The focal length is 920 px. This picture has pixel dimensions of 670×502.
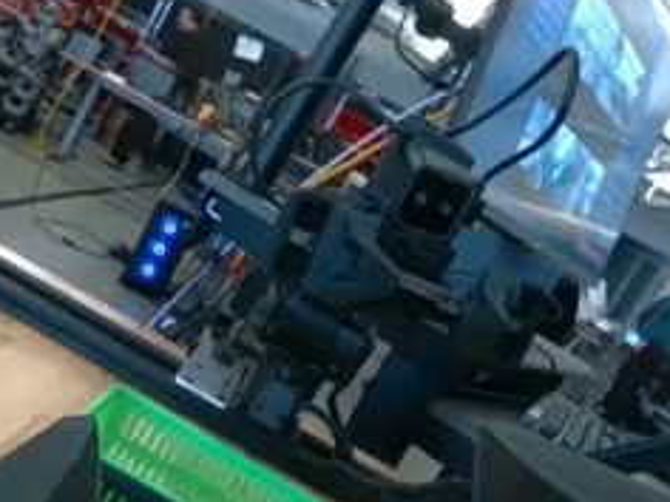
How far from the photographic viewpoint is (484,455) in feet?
0.35

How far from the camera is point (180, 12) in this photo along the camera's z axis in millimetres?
4637

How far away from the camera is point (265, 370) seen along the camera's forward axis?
775 mm

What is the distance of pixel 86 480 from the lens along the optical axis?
9.0 cm

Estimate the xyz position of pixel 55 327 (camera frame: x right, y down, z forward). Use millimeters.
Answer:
(-252, 69, 797)

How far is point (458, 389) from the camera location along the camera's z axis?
109.1cm

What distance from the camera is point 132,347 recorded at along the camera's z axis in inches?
33.03

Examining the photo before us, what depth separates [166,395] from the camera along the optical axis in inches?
30.36

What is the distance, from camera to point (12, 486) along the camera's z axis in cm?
8.0

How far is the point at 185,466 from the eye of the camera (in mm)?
481
